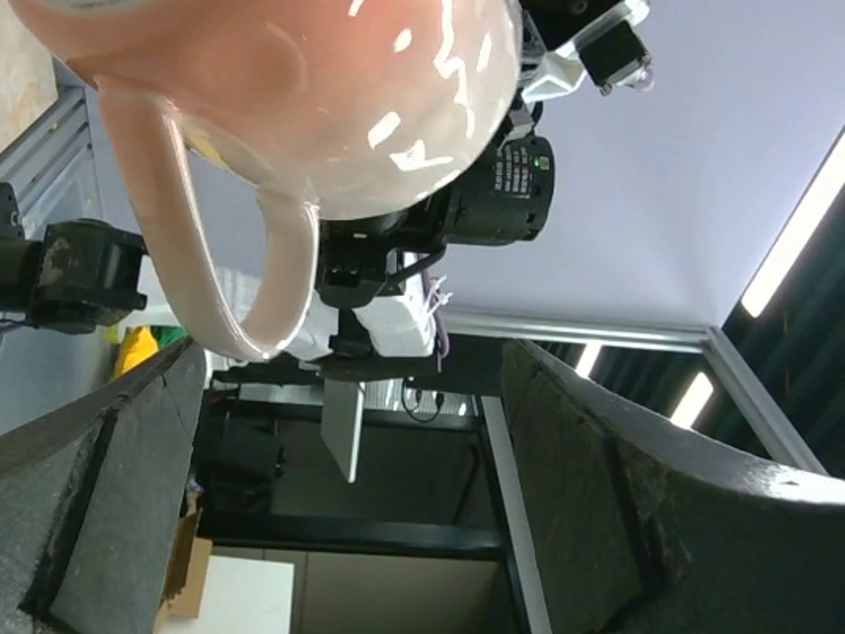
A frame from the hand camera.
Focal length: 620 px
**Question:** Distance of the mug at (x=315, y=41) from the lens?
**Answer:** 9.1 cm

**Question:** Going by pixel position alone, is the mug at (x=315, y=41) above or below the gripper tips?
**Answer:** above

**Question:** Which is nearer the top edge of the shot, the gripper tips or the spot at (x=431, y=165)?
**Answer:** the spot at (x=431, y=165)

